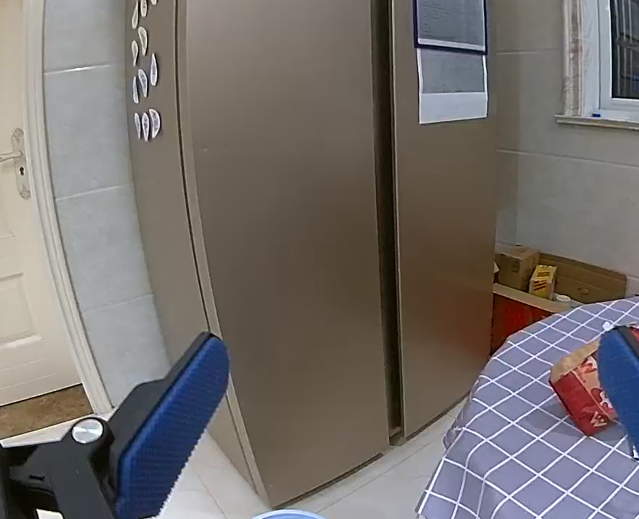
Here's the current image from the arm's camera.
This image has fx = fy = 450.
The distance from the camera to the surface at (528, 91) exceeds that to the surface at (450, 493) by 1061mm.
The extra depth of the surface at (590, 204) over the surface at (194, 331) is 310mm.
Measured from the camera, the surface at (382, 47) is 928mm away.
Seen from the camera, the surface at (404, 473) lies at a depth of 1178mm.
